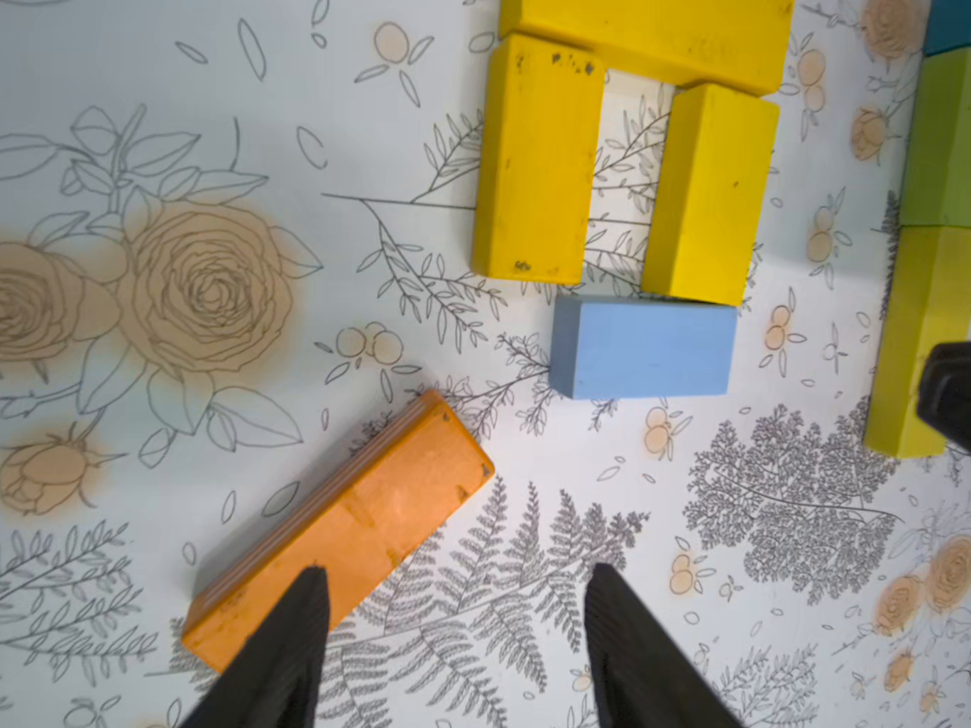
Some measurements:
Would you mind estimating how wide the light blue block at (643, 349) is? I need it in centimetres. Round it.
3 cm
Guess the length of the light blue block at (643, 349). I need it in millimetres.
62 mm
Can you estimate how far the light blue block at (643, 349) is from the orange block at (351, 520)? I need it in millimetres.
98 mm
